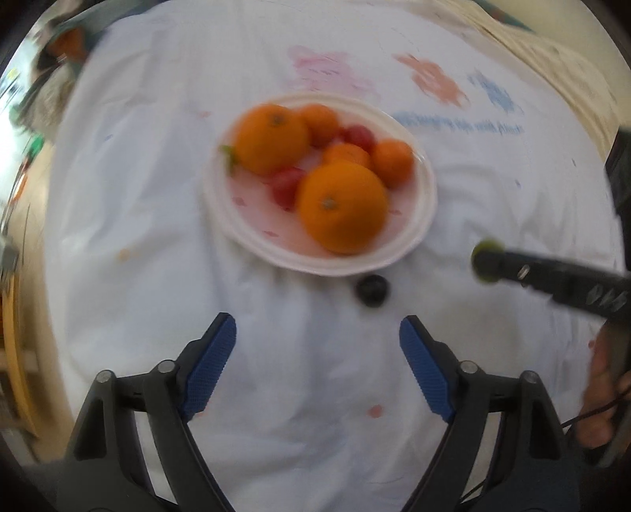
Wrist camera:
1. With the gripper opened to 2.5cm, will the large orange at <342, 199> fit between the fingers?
No
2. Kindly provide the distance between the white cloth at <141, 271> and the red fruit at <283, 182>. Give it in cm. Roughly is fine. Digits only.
13
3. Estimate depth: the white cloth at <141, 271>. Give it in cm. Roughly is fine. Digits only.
15
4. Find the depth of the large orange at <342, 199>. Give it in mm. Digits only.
144
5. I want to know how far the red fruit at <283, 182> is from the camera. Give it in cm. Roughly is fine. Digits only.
18
